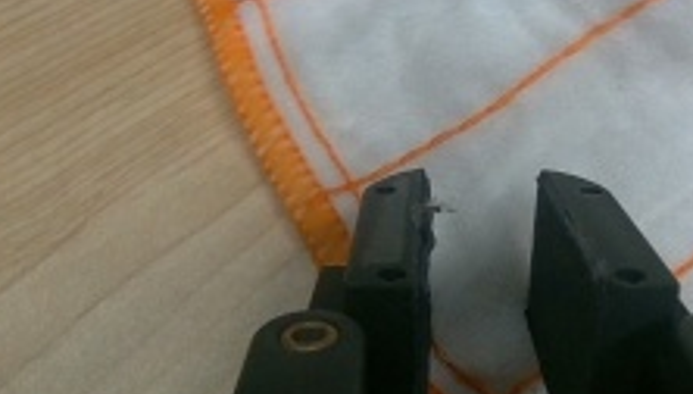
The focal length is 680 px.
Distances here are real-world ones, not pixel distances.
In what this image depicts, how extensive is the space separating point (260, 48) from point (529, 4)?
0.05 meters

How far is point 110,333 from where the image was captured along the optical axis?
11.5 centimetres

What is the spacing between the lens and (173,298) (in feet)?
0.38

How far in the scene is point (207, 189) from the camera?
0.12 metres

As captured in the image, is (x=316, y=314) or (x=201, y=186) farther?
(x=201, y=186)

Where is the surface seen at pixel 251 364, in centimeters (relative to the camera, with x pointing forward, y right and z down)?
(6.8, -0.9, 1.7)

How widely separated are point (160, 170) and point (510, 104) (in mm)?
65

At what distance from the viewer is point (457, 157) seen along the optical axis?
0.399ft

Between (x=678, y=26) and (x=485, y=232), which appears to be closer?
(x=485, y=232)

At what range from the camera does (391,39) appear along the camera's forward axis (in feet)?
0.44

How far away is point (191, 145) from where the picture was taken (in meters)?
0.13

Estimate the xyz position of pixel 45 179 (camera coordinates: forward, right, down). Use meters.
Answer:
(0.129, -0.054, -0.003)

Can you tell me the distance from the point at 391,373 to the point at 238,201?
0.184 feet

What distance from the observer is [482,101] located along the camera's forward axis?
0.413 feet

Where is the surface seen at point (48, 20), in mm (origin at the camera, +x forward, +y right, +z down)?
(145, -60, -36)

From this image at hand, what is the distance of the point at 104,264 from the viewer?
0.12 m

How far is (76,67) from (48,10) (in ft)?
0.05

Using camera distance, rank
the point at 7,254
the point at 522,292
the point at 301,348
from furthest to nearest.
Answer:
1. the point at 7,254
2. the point at 522,292
3. the point at 301,348

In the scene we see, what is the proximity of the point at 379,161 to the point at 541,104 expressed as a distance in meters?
0.03

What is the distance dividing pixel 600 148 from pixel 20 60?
113 mm

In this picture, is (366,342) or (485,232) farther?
(485,232)

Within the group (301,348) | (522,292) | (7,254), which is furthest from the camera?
(7,254)

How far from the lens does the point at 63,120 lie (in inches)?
5.27
